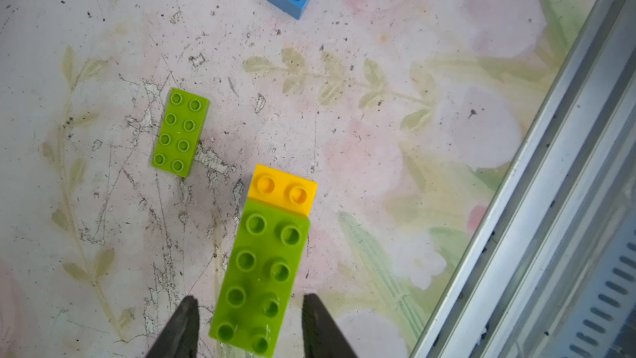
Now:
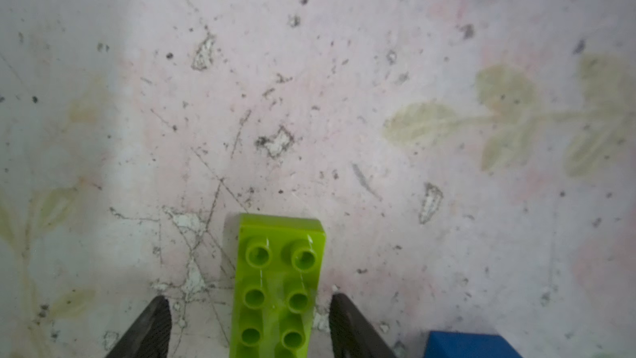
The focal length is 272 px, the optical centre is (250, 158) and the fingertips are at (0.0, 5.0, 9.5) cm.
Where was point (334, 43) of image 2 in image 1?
[226, 25]
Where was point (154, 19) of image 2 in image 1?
[159, 0]
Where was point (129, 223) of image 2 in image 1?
[125, 83]
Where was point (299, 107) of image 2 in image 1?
[209, 47]
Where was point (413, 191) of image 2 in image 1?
[253, 96]
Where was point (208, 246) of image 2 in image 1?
[158, 103]
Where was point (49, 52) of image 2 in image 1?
[116, 3]
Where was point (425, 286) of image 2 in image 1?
[255, 148]
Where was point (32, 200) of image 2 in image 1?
[86, 62]
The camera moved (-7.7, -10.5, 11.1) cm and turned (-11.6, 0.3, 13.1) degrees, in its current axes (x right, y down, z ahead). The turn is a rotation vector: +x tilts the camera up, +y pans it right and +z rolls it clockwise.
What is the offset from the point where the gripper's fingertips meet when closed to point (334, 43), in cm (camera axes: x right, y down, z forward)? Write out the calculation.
Match in image 1: (226, 25)
Lens distortion: small
Corrected for the turn = (226, 25) rotated by (11.6, -0.3, -13.1) degrees = (181, -41)
Disparity in x = 181 - 334 = -153 px
Pixels from centre = 181 - 250 = -69 px
Depth = (focal length * move right - pixels from centre * move ahead) / disparity = (272 * (-7.7) - (-69) * 11.1) / (-153) = (-2094.4 - (-765.9)) / (-153) = -1328.5 / (-153) = 8.7 cm
Right of the camera ~ 2.7 cm
Down from the camera ~ -3.4 cm
Offset = (right, down, depth) - fingertips = (2.7, -3.4, 8.7) - (0.0, 5.0, 9.5) = (2.7, -8.4, -0.8) cm
If I closed now, would that point be between the fingertips? no
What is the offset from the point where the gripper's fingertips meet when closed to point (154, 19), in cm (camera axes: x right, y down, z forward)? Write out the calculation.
Match in image 1: (159, 0)
Lens distortion: small, but non-square pixels can throw off triangulation
Depth ~ 9.0 cm
Right of the camera ~ -3.2 cm
Down from the camera ~ -4.3 cm
Offset = (right, down, depth) - fingertips = (-3.2, -4.3, 9.0) - (0.0, 5.0, 9.5) = (-3.2, -9.3, -0.5) cm
If I closed now, would that point be between the fingertips? no
